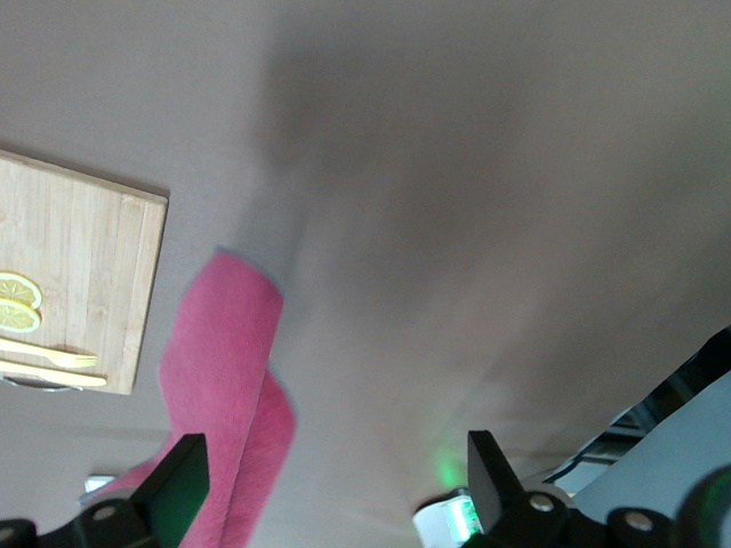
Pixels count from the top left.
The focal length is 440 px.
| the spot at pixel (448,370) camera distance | 69 centimetres. |
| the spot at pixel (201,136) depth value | 43 centimetres. |
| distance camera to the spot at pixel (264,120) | 43 centimetres. |
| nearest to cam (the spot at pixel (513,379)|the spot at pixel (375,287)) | The spot at pixel (375,287). |
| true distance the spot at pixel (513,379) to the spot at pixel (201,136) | 59 centimetres. |
